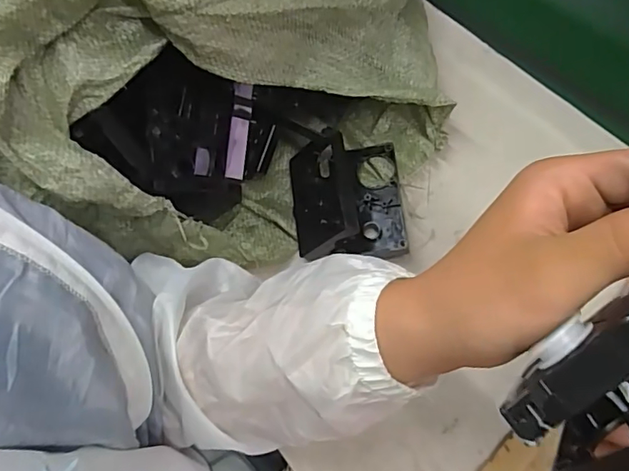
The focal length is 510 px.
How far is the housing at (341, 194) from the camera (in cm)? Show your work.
Opposite edges: (337, 131), (337, 253)
Actual span ≈ 10.7 cm
Apparent span = 253 − 131 = 122 px
Distance = focal length × actual span ÷ apparent span = 510 × 10.7 ÷ 122 = 44.7 cm
